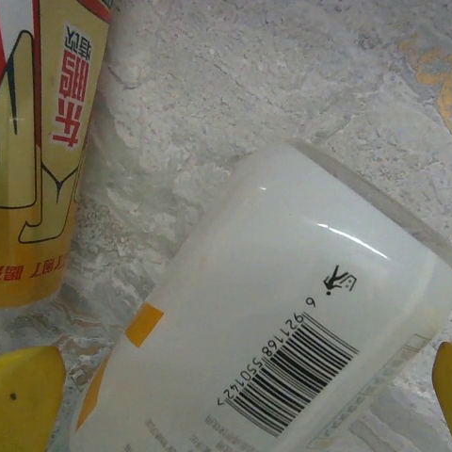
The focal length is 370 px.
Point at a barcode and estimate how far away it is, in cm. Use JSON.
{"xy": [295, 375], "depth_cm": 7.4}
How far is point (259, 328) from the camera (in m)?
0.074
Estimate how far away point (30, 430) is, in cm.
8.1
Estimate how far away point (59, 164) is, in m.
0.112
